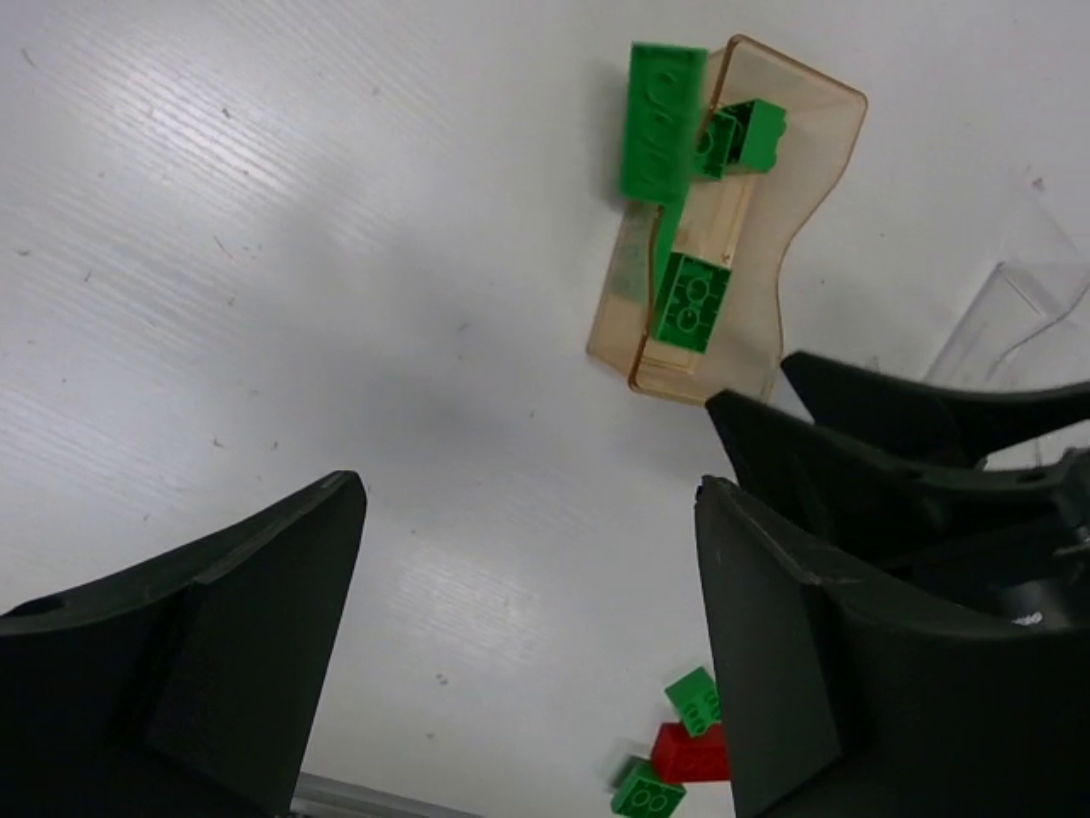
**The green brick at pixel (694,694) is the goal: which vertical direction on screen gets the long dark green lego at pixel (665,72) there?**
Down.

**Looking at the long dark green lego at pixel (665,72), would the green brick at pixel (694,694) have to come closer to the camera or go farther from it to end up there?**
Closer.

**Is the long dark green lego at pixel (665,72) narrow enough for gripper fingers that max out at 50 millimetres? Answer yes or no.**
Yes.

